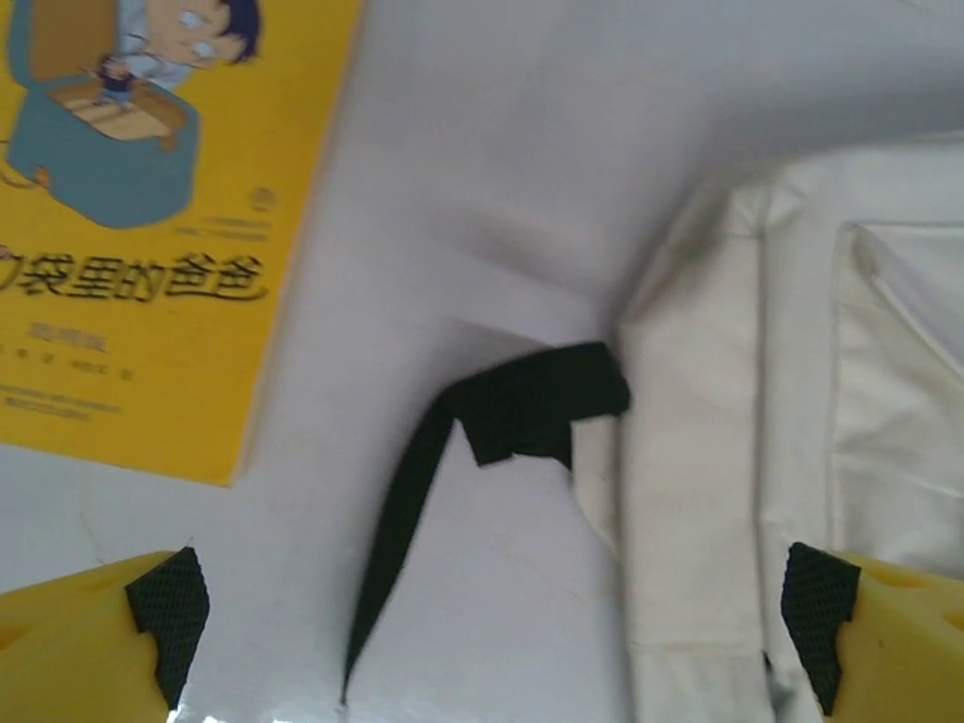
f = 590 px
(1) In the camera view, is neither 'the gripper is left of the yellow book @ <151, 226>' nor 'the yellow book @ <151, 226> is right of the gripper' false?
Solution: No
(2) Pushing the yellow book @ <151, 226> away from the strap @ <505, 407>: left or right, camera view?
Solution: Left
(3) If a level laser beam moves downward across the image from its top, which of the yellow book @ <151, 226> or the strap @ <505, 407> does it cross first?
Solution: The yellow book
